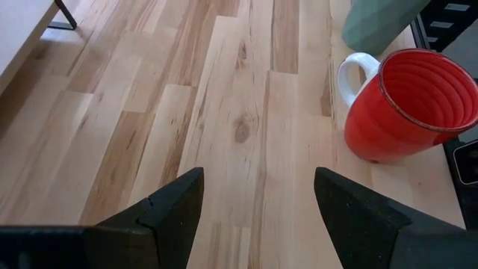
- If you push the white handle toward the centre of the photo, on which side of it are you, right or left?
- Right.
- To set a cup down as far from the round red ceramic mug as possible, which side of the image should it go on, right or left?
- Left.
